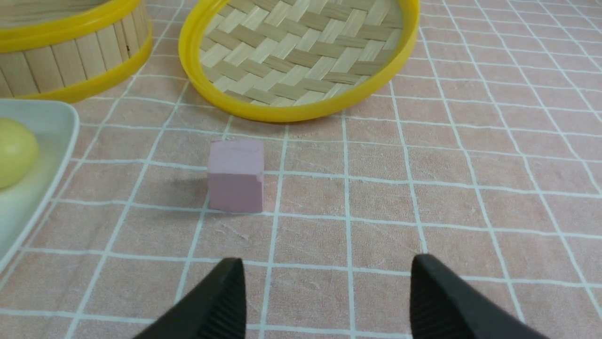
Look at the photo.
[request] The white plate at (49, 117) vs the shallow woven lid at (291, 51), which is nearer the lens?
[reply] The white plate is the nearer one.
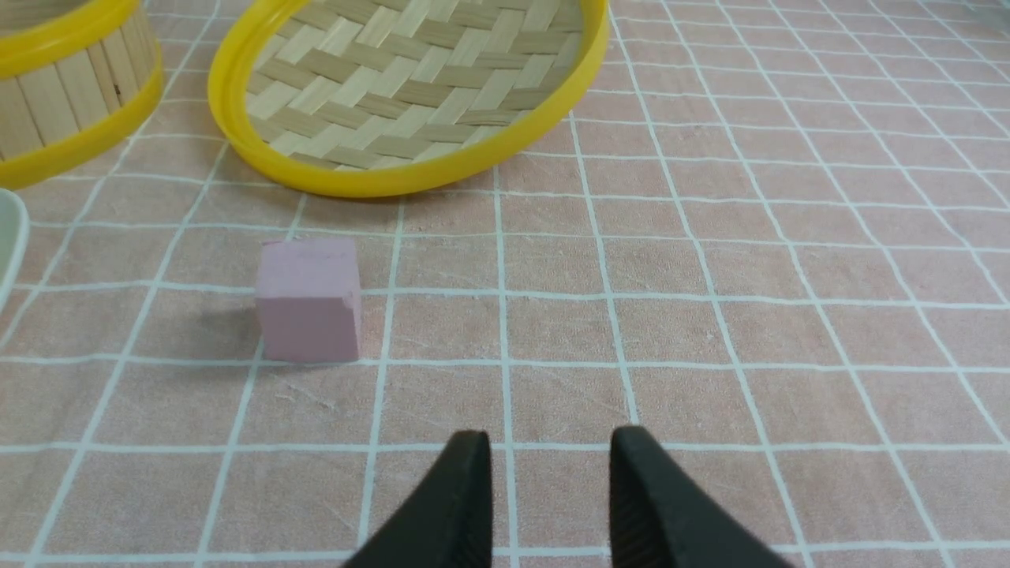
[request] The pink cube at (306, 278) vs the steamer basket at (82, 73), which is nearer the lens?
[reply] The pink cube is the nearer one.
